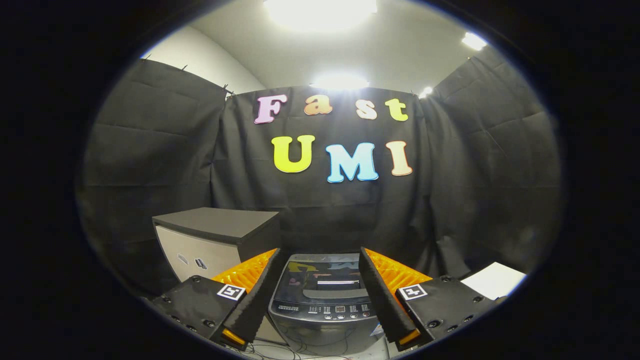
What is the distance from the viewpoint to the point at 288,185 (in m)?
1.125

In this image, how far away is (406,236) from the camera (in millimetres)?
1062

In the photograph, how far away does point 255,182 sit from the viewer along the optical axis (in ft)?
3.596

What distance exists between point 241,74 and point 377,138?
80.73 inches

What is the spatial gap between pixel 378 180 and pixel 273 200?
740mm

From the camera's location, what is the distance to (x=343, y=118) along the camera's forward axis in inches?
45.01

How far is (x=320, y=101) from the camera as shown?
1.169 meters

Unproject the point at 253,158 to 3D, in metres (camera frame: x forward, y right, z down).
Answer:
(1.101, -0.519, -0.235)

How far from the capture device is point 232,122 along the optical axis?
1070 millimetres

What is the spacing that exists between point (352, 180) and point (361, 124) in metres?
0.505

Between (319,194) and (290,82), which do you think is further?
(290,82)

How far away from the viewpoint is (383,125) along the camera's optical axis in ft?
3.741

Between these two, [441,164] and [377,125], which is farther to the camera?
[377,125]

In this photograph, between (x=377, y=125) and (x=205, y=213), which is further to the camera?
(x=377, y=125)

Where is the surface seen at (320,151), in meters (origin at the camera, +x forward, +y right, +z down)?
(1.132, -0.026, -0.289)

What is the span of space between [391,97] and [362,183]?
975 mm

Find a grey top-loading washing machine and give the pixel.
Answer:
(322, 295)

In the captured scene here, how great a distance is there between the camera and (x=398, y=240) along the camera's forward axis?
1048 mm
